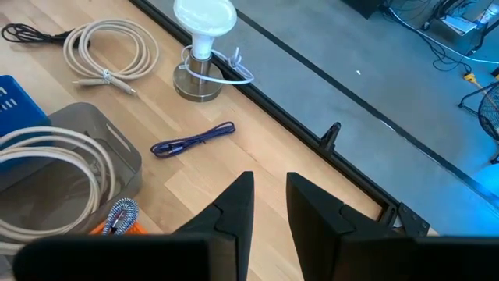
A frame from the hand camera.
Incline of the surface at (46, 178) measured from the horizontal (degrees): 1
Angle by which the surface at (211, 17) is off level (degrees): 9
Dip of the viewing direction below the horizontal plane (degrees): 58
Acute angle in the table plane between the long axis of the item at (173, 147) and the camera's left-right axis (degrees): 30
